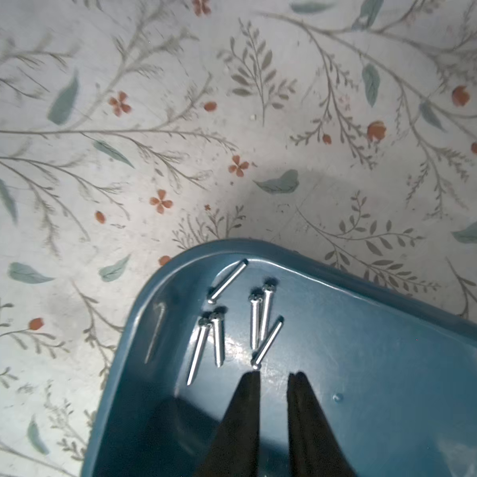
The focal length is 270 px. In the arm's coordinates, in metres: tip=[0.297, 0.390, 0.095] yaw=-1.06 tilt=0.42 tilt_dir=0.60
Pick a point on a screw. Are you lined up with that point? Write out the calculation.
Screw: pixel (257, 299)
Going straight down, the gripper lands at: (284, 312)
Offset right in the picture ≈ -0.018 m
Offset up in the picture ≈ 0.009 m
Picture right, in the arm's axes = (cos(yaw), sin(yaw)) = (cos(-1.06), sin(-1.06)) = (0.489, -0.872)
Picture up, in the arm's axes = (-sin(yaw), cos(yaw)) = (0.872, 0.489)
Move = offset right * picture right + offset up * picture up = -0.018 * (0.489, -0.872) + 0.009 * (0.872, 0.489) = (-0.001, 0.020) m
Goal = tip + move = (0.297, 0.390) + (-0.001, 0.020) = (0.296, 0.410) m
Distance to move = sqrt((-0.001)^2 + 0.020^2) = 0.02002 m
Lined up (within 0.02 m)? 0.02002 >= 0.02, so no
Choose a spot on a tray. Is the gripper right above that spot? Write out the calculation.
Tray: pixel (440, 400)
Going straight down, the gripper lands at: (284, 312)
Offset right in the picture ≈ 0.104 m
Offset up in the picture ≈ -0.055 m
Picture right, in the arm's axes = (cos(yaw), sin(yaw)) = (cos(-1.06), sin(-1.06)) = (0.489, -0.872)
Picture up, in the arm's axes = (-sin(yaw), cos(yaw)) = (0.872, 0.489)
Move = offset right * picture right + offset up * picture up = 0.104 * (0.489, -0.872) + (-0.055) * (0.872, 0.489) = (0.003, -0.118) m
Goal = tip + move = (0.297, 0.390) + (0.003, -0.118) = (0.300, 0.272) m
Distance to move = sqrt(0.003^2 + (-0.118)^2) = 0.118 m
Lined up (within 0.02 m)? 0.118 >= 0.02, so no
